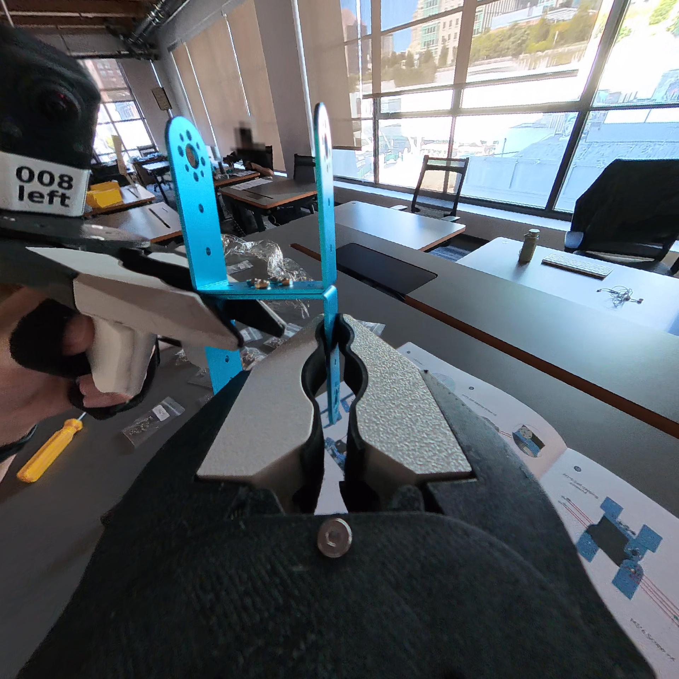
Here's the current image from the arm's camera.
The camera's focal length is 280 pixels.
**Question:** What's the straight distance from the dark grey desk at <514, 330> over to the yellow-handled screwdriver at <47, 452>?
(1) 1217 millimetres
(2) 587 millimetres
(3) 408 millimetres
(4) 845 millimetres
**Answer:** (2) 587 millimetres

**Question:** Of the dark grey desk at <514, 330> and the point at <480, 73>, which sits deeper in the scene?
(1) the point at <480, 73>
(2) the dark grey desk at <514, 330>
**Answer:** (1) the point at <480, 73>

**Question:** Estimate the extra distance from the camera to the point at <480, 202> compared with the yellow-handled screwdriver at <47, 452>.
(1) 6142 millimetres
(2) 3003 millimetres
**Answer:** (2) 3003 millimetres

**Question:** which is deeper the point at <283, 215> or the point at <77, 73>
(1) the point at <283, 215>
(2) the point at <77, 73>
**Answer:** (1) the point at <283, 215>

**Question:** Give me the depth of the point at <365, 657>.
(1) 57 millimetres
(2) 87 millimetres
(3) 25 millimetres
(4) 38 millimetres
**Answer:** (4) 38 millimetres

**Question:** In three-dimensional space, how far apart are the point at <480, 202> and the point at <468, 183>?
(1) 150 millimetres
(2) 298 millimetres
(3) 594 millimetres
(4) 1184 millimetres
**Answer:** (2) 298 millimetres

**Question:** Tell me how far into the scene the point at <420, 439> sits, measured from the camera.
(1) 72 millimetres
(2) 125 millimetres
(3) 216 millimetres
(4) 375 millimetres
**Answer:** (1) 72 millimetres

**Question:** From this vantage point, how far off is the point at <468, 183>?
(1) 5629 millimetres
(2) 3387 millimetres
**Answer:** (2) 3387 millimetres

